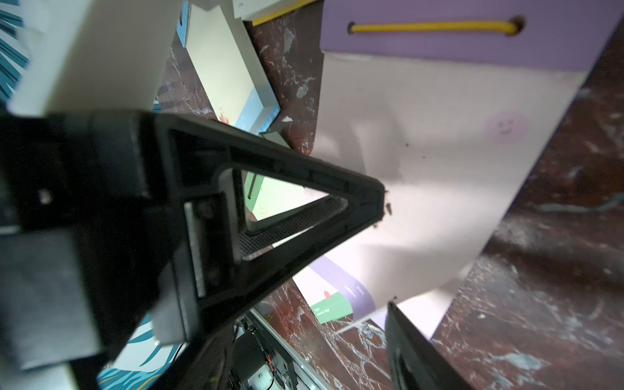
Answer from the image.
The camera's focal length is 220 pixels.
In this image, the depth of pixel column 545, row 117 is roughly 0.072 m.
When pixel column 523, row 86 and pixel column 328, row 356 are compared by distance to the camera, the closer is pixel column 523, row 86.
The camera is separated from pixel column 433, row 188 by 0.099 m.
